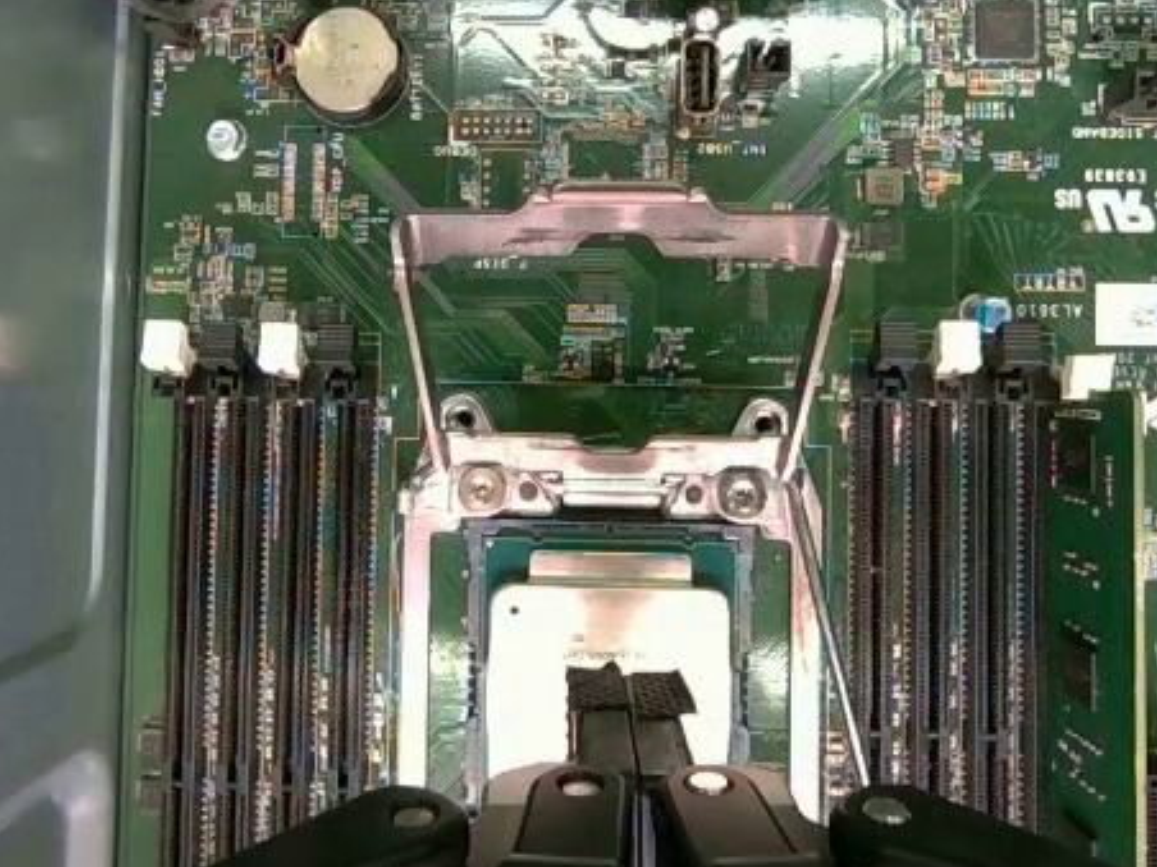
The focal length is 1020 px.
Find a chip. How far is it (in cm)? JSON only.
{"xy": [1004, 21], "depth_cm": 18.7}
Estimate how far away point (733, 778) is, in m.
0.113
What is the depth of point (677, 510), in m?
0.180
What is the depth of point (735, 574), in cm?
17.9
